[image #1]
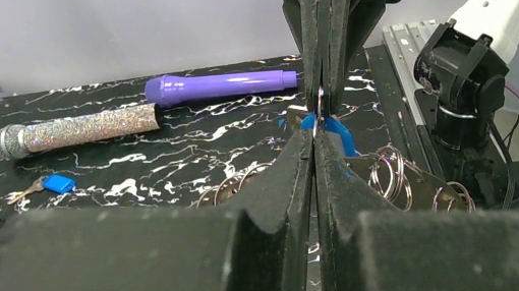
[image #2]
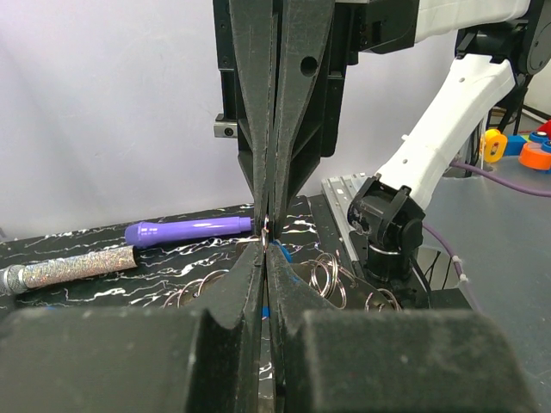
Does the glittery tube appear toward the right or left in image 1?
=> left
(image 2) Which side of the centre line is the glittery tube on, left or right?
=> left
